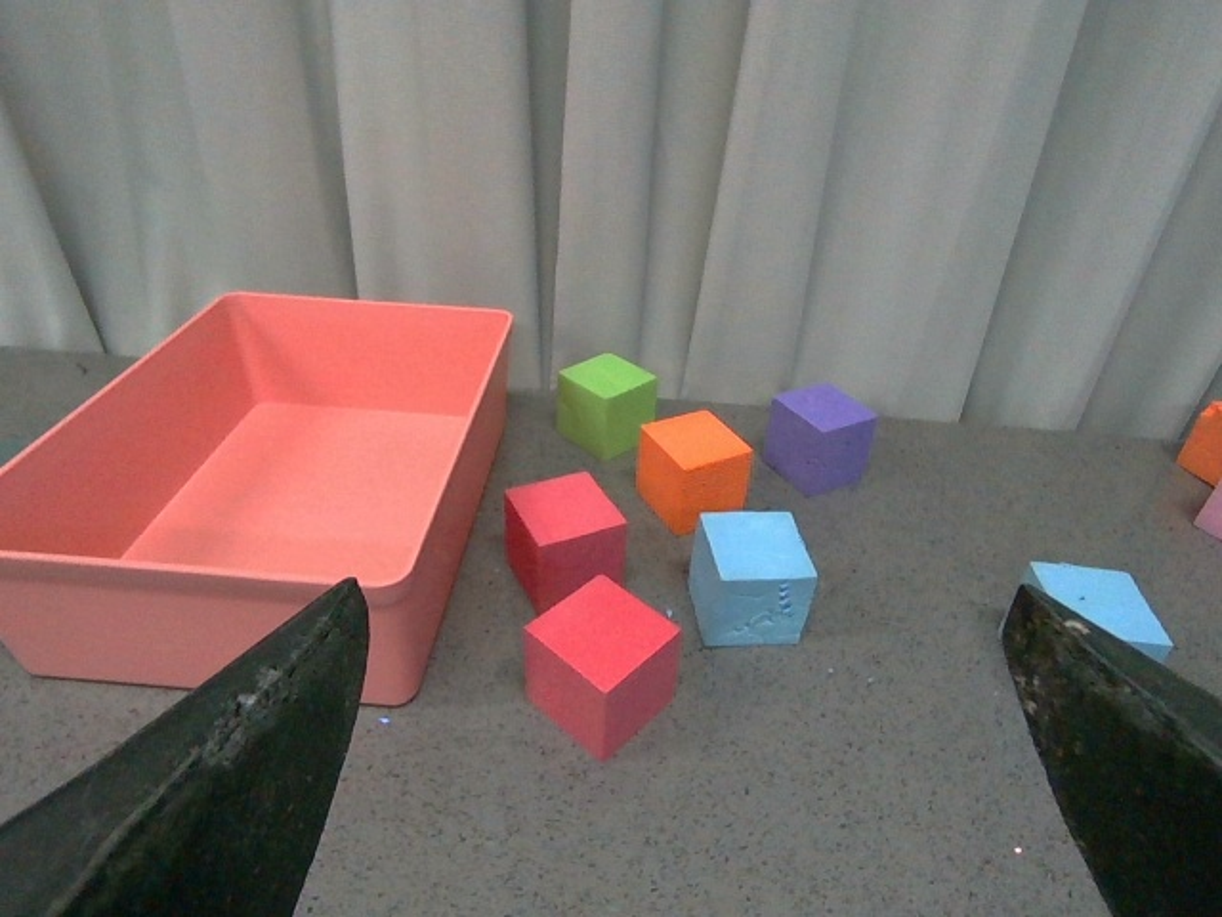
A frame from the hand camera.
| farther of the red cube at (600, 648) and the purple cube at (821, 430) | purple cube |
| the red cube at (600, 648) → the purple cube at (821, 430) length (centimetres) | 27.4 |
| estimated width of the purple cube at (821, 430) (centimetres) | 8.0 |
| width (the red cube at (600, 648)) (centimetres) | 7.8 |
